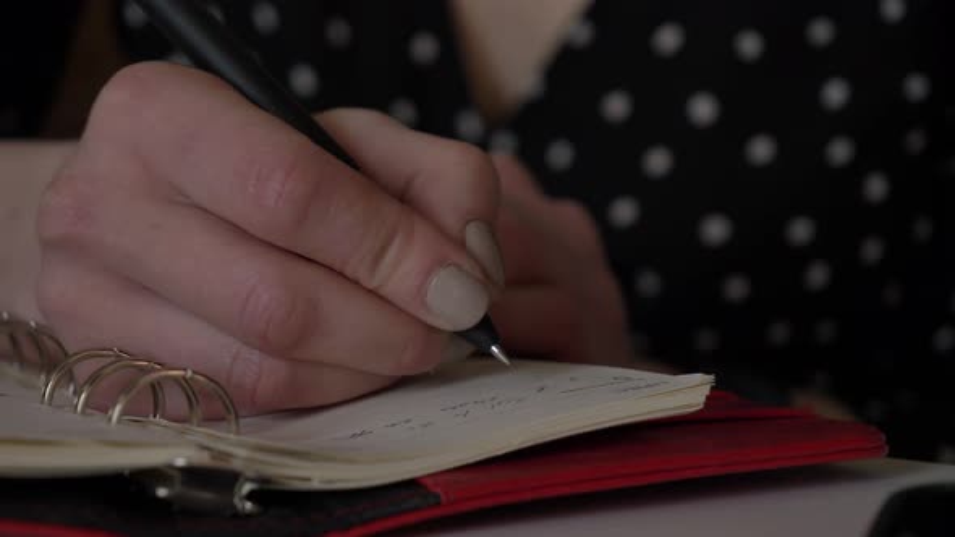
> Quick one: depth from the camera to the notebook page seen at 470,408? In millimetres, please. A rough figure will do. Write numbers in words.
Two hundred ninety-six millimetres.
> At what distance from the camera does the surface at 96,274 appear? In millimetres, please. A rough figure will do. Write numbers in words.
Three hundred twenty-one millimetres.
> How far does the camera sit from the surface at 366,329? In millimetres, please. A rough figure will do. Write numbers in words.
Three hundred seven millimetres.
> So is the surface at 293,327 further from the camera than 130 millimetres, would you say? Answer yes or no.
Yes.
